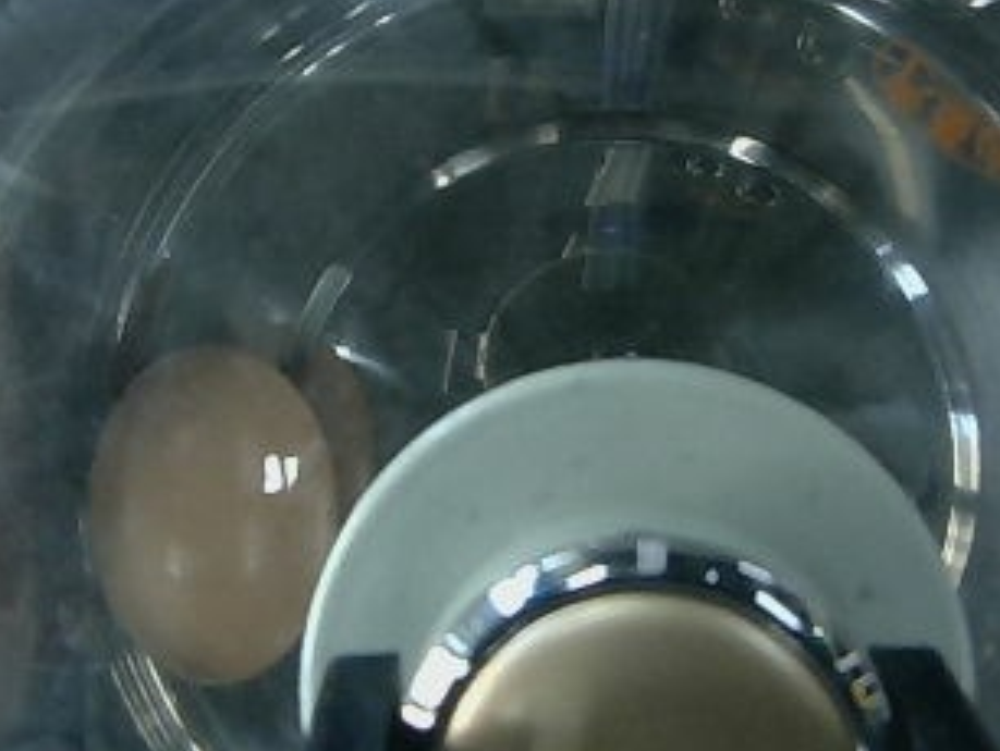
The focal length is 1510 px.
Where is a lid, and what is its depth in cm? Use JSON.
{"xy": [766, 14], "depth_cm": 26.1}
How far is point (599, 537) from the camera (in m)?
0.15
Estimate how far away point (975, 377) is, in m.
0.28
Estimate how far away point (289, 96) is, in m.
0.26
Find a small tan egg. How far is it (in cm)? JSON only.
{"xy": [217, 475], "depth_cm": 26.0}
